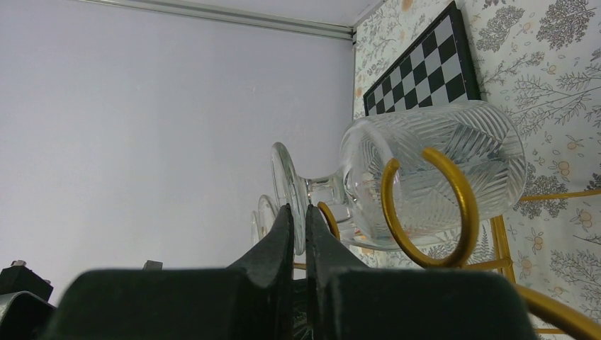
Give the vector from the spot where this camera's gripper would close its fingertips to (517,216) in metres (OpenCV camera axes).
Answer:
(0.285, 0.039, 0.255)

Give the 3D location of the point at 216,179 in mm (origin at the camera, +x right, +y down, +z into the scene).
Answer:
(-248, 17, 876)

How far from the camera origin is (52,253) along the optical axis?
77.6 centimetres

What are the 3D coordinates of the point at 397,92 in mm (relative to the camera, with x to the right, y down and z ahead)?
(196, -168, 635)

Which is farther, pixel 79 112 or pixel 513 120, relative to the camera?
pixel 79 112

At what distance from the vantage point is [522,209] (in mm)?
397

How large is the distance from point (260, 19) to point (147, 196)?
58.3cm

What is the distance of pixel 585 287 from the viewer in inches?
12.98

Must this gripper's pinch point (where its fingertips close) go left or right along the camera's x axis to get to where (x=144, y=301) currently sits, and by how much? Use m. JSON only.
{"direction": "left", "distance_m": 0.016}

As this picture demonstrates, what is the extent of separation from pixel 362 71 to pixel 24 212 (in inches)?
36.81

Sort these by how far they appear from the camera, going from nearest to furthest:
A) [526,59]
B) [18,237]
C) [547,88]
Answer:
[547,88] < [526,59] < [18,237]

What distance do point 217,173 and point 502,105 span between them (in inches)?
27.45

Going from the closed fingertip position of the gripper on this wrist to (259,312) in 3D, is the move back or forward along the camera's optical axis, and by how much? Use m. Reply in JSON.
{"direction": "back", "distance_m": 0.104}

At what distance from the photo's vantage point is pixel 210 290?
0.032 metres

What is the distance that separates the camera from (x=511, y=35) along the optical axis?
0.415 m

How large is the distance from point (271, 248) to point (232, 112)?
83.1 centimetres

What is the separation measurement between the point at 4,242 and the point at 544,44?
1.147 meters

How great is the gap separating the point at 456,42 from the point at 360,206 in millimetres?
437

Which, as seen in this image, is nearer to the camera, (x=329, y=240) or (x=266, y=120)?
(x=329, y=240)

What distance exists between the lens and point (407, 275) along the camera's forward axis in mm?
33

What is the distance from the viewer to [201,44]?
0.840 meters

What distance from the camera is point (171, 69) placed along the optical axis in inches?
32.40

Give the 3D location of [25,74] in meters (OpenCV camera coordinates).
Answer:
(-0.671, -0.241, 0.733)

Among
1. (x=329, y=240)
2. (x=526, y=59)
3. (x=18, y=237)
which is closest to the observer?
(x=329, y=240)

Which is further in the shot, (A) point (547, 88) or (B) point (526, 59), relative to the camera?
(B) point (526, 59)

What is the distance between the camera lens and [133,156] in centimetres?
81.2

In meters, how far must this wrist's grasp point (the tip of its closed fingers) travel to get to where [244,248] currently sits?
0.809
